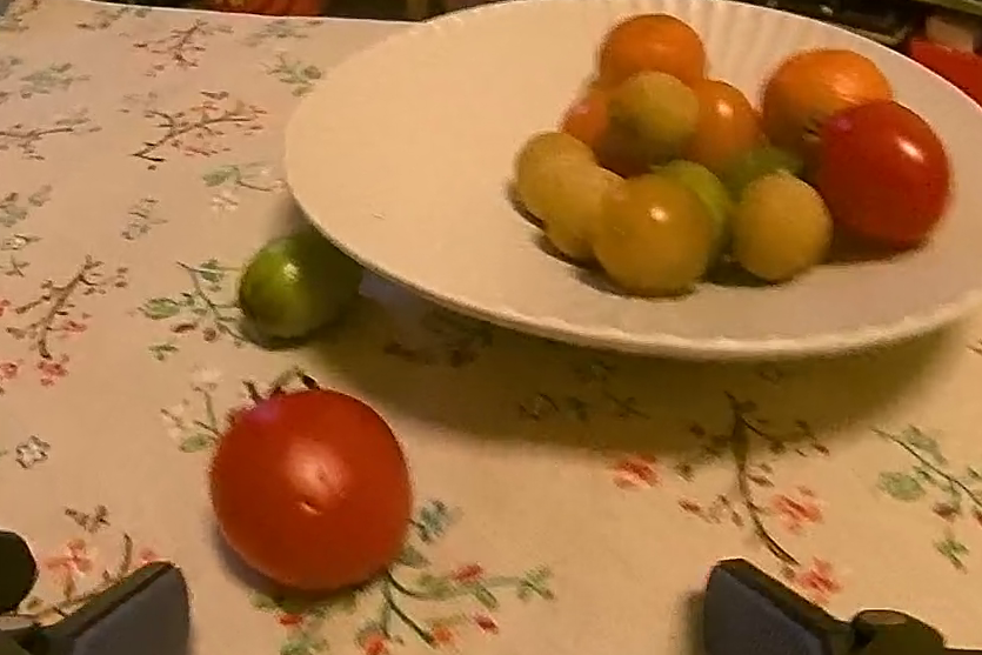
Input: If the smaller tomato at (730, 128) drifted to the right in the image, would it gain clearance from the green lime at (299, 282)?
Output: Yes.
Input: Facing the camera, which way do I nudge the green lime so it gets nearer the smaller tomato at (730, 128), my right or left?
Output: Left.
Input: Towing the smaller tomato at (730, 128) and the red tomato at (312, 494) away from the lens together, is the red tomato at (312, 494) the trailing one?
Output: Yes.
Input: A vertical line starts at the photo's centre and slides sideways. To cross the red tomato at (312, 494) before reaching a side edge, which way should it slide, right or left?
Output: Left.
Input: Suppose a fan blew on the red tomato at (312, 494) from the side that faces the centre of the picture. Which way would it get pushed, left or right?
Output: Left.
